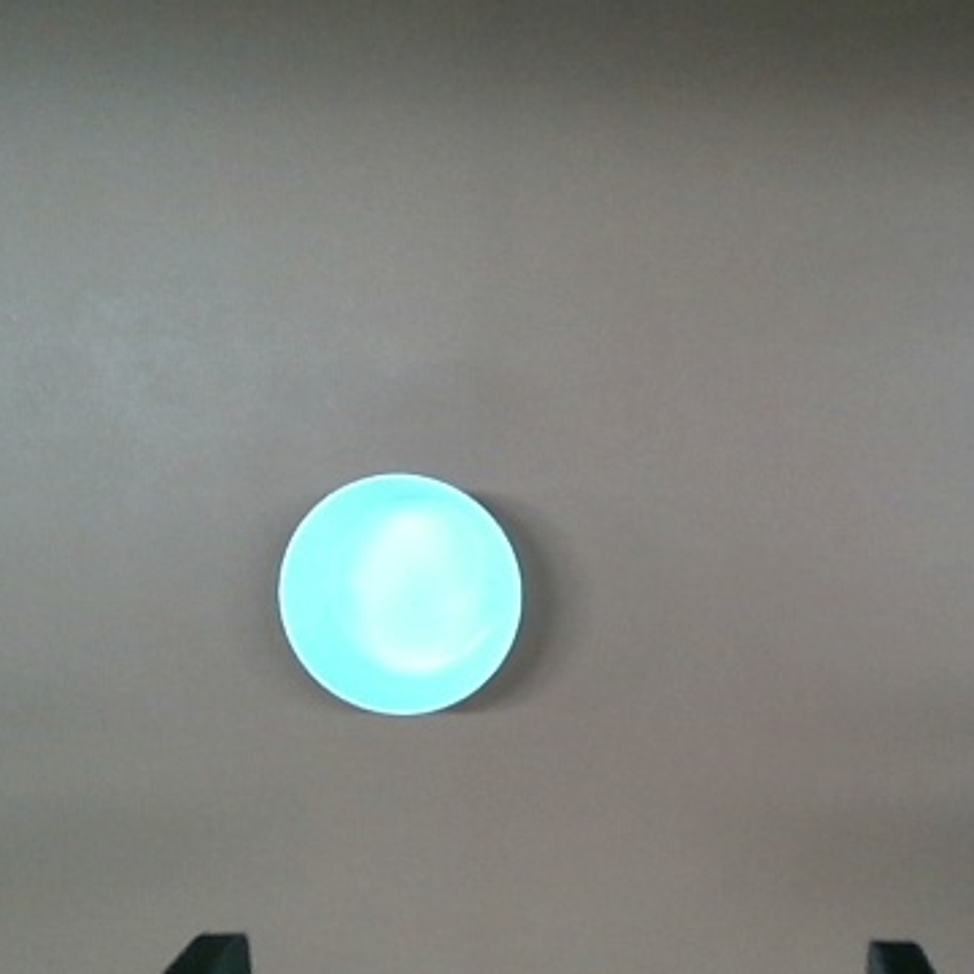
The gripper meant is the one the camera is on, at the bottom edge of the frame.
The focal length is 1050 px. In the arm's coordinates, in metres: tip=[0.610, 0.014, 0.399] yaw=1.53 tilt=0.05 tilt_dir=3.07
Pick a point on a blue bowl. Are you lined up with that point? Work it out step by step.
Blue bowl: pixel (400, 597)
Going straight down, the gripper lands at: (610, 649)
Offset right in the picture ≈ -0.109 m
Offset up in the picture ≈ 0.031 m
Picture right, in the arm's axes = (cos(yaw), sin(yaw)) = (cos(1.53), sin(1.53)) = (0.041, 0.999)
Picture up, in the arm's axes = (-sin(yaw), cos(yaw)) = (-0.999, 0.041)
Move = offset right * picture right + offset up * picture up = -0.109 * (0.041, 0.999) + 0.031 * (-0.999, 0.041) = (-0.035, -0.108) m
New position = tip + move = (0.610, 0.014) + (-0.035, -0.108) = (0.575, -0.094) m
Length of the move = sqrt((-0.035)^2 + (-0.108)^2) = 0.114 m
Lined up (within 0.02 m)? 0.114 >= 0.02, so no
